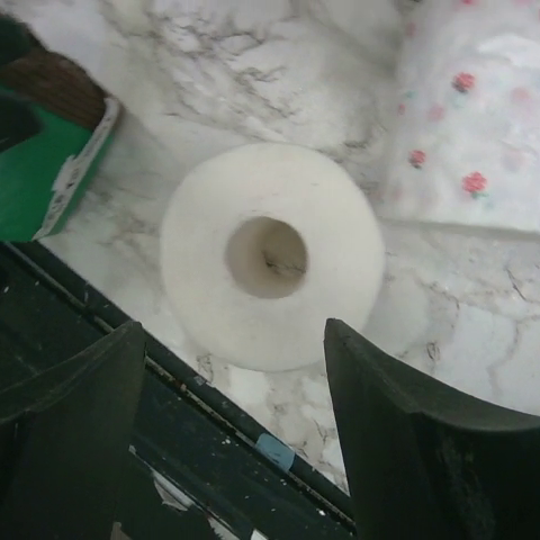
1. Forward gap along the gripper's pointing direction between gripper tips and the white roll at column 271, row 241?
Close to 141 millimetres.
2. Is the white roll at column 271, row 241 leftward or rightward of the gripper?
Confirmed: right.
